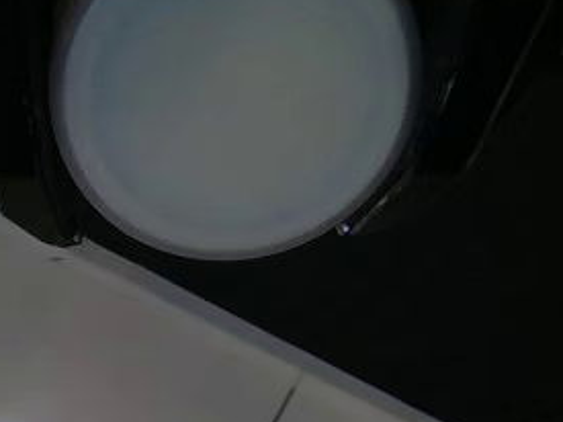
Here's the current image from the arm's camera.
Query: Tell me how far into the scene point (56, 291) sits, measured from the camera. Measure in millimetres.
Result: 705 millimetres.
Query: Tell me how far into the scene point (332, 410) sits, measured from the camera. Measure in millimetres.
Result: 752 millimetres.
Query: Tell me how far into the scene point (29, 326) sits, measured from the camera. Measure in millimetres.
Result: 703 millimetres.
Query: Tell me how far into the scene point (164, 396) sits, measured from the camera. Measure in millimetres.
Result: 726 millimetres.
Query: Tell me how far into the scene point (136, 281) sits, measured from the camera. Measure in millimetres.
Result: 715 millimetres.
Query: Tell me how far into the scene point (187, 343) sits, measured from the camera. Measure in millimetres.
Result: 726 millimetres.
